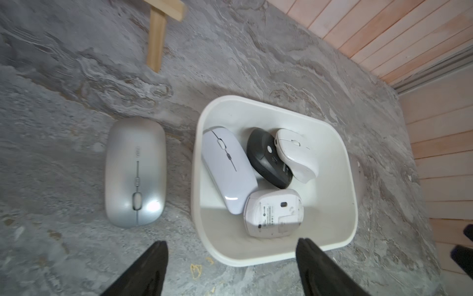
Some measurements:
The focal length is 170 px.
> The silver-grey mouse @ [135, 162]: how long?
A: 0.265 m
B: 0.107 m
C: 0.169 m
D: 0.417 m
B: 0.107 m
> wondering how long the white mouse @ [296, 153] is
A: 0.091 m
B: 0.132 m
A: 0.091 m
